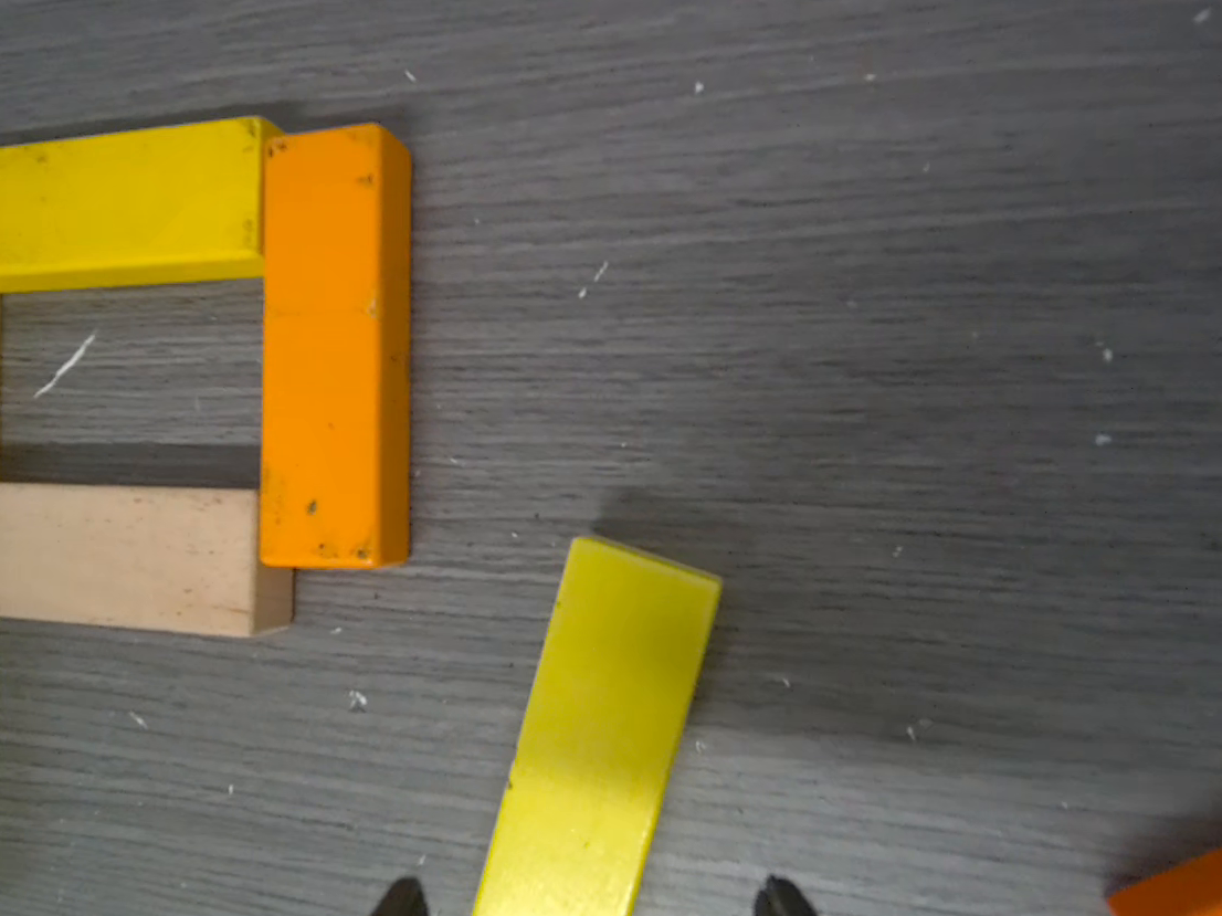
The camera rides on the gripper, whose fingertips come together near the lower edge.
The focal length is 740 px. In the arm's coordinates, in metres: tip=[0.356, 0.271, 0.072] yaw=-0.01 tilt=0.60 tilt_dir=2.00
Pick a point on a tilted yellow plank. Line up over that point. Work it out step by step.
Tilted yellow plank: pixel (592, 797)
Where the gripper would land: (690, 781)
Offset right in the picture: about -0.016 m
Offset up in the picture: about 0.000 m
Picture right, in the arm's axes = (cos(yaw), sin(yaw)) = (cos(-0.01), sin(-0.01)) = (1.000, -0.010)
Picture up, in the arm's axes = (-sin(yaw), cos(yaw)) = (0.010, 1.000)
Move = offset right * picture right + offset up * picture up = -0.016 * (1.000, -0.010) + 0.000 * (0.010, 1.000) = (-0.016, 0.000) m
Goal = tip + move = (0.356, 0.271) + (-0.016, 0.000) = (0.340, 0.271) m
Distance to move = sqrt((-0.016)^2 + 0.000^2) = 0.016 m
Already lined up (within 0.02 m)? 0.016 < 0.02, so yes
